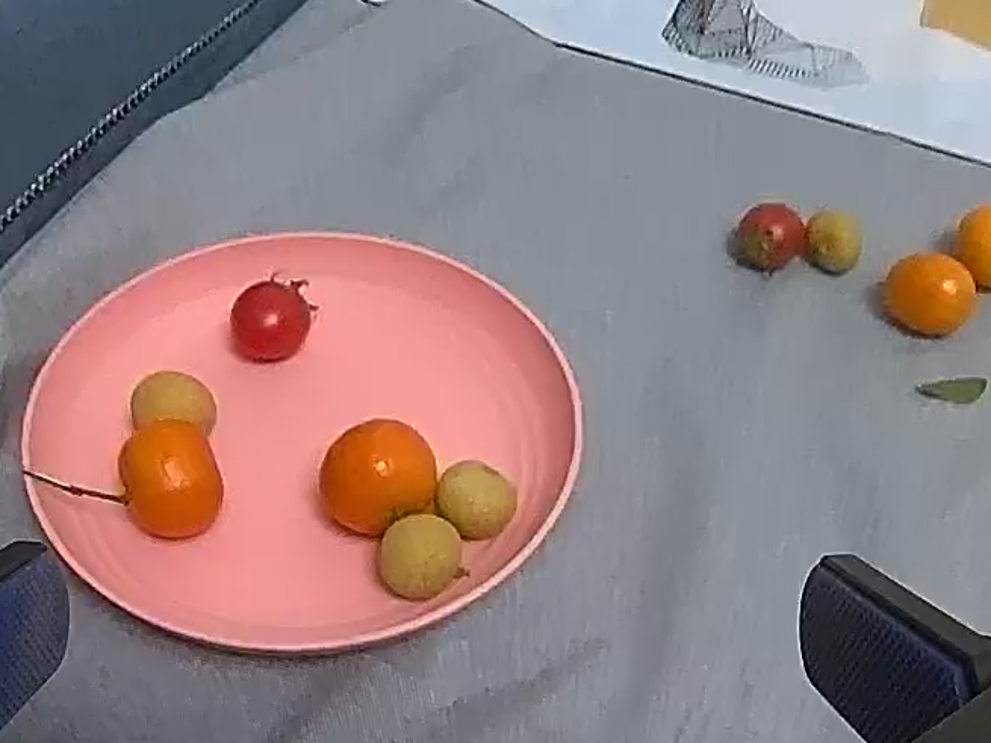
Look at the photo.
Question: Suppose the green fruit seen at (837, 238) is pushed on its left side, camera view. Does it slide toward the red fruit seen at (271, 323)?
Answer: no

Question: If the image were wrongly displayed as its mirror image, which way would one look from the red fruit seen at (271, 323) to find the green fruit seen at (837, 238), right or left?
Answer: left

